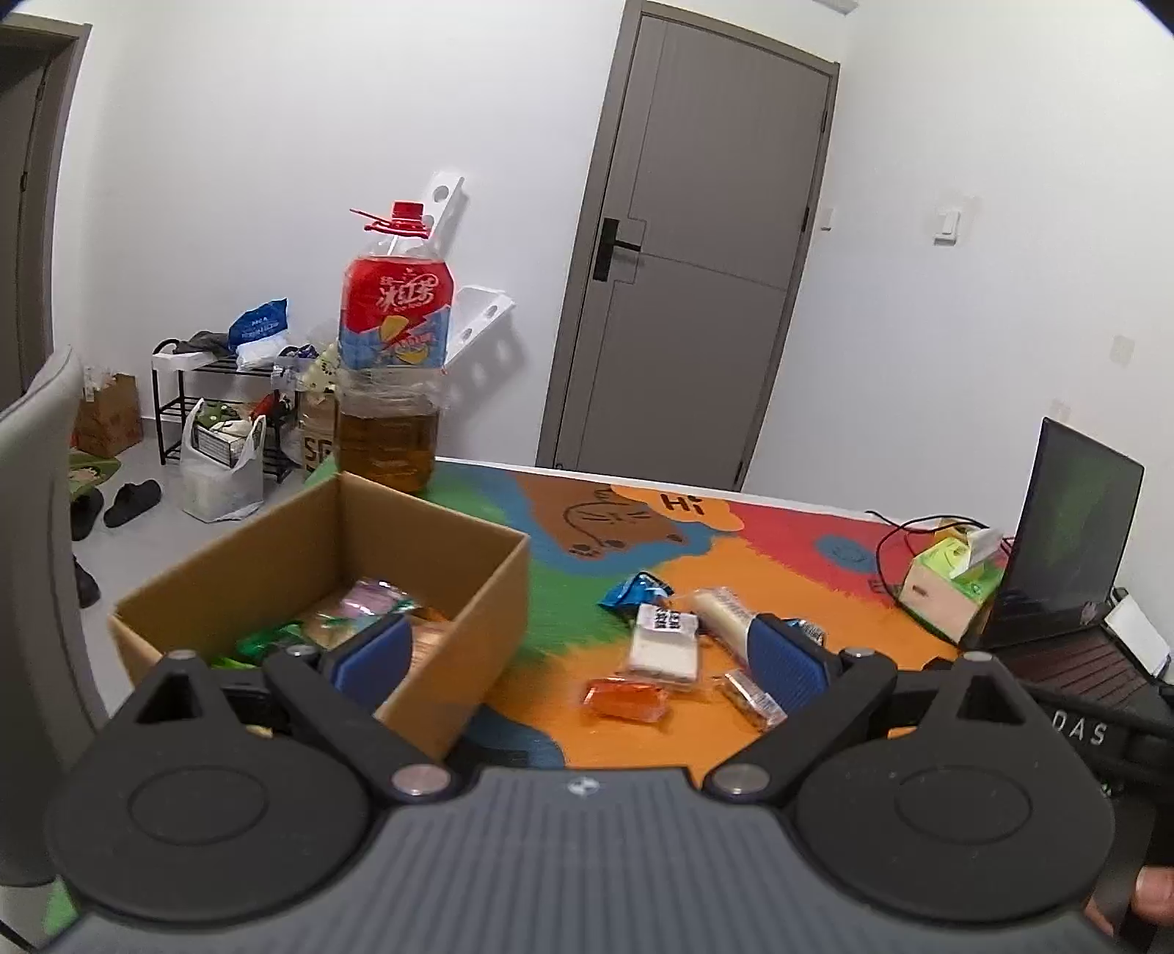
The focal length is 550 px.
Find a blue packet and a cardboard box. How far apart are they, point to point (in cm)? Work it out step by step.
Blue packet: at (642, 588), depth: about 43.4 cm
Cardboard box: at (348, 528), depth: about 37.2 cm
Offset across the image: about 22.4 cm
Depth offset = 43.4 - 37.2 = 6.2 cm
Distance = sqrt(offset across the image^2 + depth offset^2) = sqrt(22.4^2 + 6.2^2) = 23.2 cm
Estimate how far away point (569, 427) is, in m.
2.107
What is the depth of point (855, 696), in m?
0.078
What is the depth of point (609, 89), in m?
1.555
